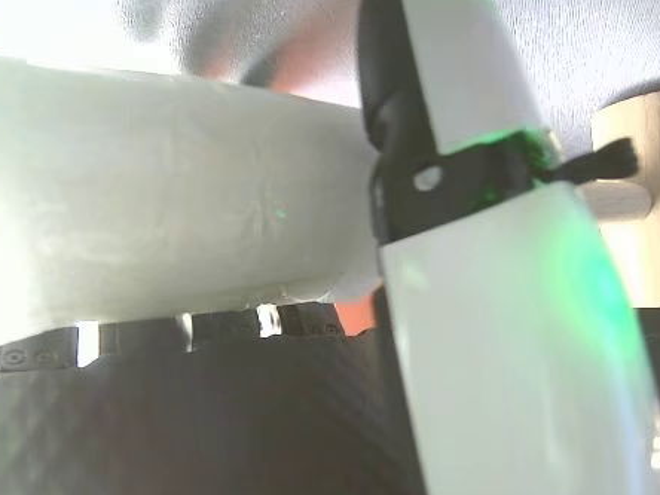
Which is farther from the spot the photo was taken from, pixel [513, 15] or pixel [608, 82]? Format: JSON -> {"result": "pixel [608, 82]"}
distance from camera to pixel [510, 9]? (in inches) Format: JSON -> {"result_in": 4.6}
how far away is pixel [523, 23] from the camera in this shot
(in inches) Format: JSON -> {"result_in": 4.8}
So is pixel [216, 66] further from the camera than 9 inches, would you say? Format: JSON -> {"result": false}
